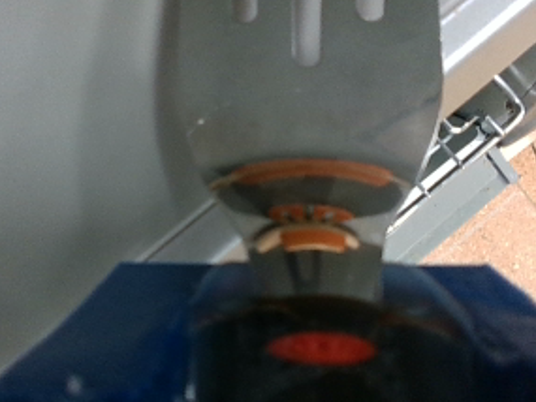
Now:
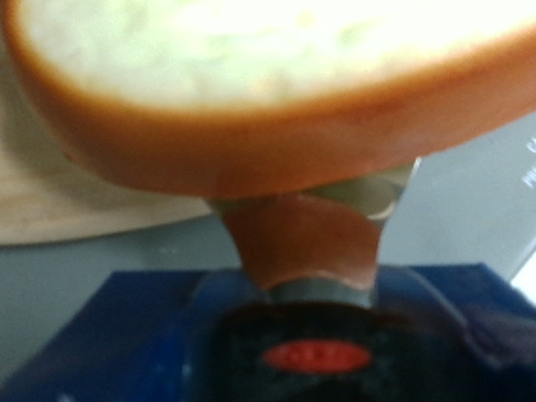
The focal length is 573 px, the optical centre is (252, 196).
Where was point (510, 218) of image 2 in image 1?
out of view
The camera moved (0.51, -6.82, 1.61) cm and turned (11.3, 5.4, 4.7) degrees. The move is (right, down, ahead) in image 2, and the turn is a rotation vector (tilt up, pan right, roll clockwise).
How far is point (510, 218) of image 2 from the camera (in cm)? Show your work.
In image 1: out of view, so can't triangulate
Depth ≈ 12.9 cm
